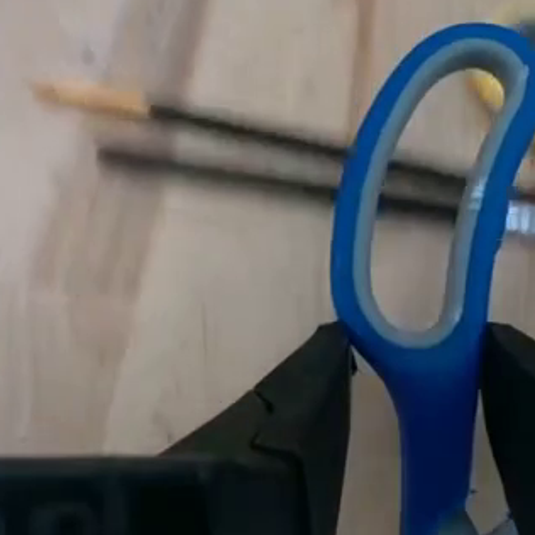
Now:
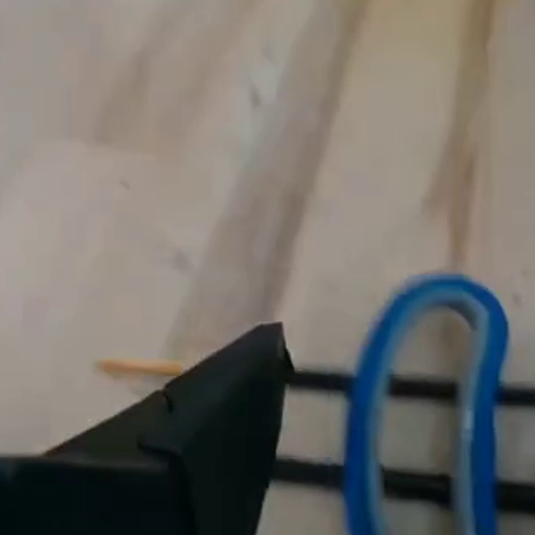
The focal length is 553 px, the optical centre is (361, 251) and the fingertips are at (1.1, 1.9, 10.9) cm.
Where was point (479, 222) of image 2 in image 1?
[385, 0]
